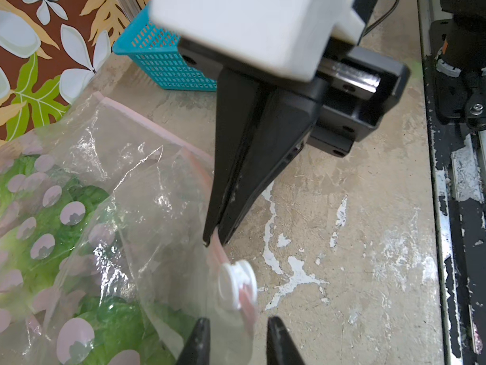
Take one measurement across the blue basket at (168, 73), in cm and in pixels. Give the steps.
Actual span ≈ 16.2 cm
Edges: (128, 26), (193, 90)
Apparent span = √((193 - 128)² + (90 - 26)²) = 91 px
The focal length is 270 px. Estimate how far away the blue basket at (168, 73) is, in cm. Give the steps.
Depth = focal length · actual span / apparent span = 270 · 16.2 / 91 = 48.1 cm
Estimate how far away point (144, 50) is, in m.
0.442
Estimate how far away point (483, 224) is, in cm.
26.7
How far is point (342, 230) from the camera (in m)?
0.303
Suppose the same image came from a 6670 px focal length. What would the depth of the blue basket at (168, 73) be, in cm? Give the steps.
Depth = focal length · actual span / apparent span = 6670 · 16.2 / 91 = 1187.4 cm
